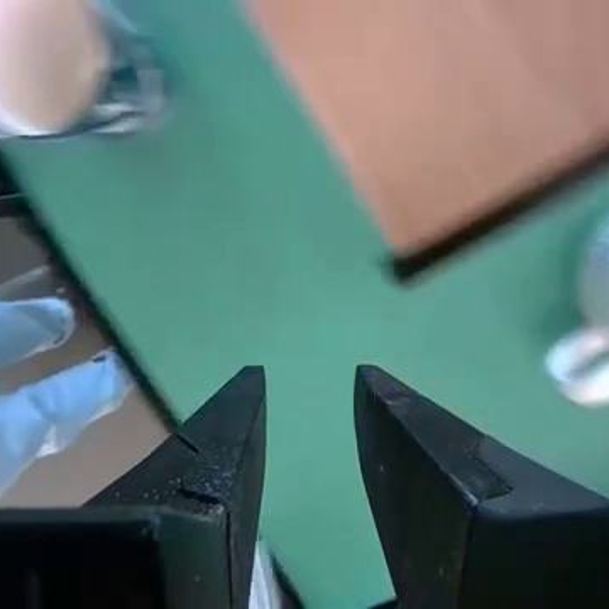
Taking min over x of the image's centre point and the handle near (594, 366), which would be picked, the centre or the object?
A: the object B: the centre
B

To measure how far the handle is from the gripper, holding the tape's zero end at the handle, which way would the tape run as seen from the camera, left or right?
A: right B: left
B

